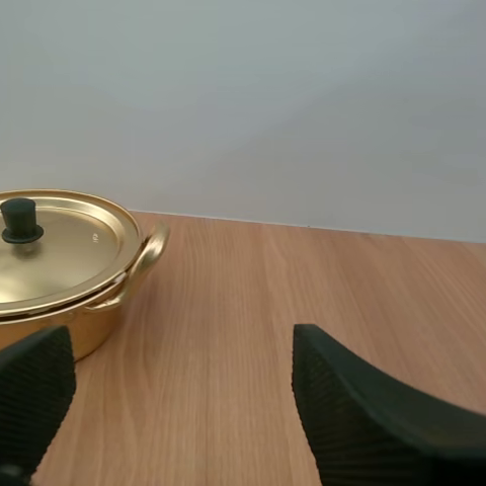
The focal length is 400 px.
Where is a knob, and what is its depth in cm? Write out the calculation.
Location: (22, 228)
Edge pixels: (20, 197), (23, 243)
Size in pixels = sqrt((23 - 20)^2 + (243 - 197)^2) = 46 px
True size ≈ 3.1 cm
Depth = focal length * true size / size in pixels = 400 * 3.1 / 46 = 27.0 cm
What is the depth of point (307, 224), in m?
0.502
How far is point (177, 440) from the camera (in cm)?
23.9
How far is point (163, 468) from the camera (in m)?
0.224
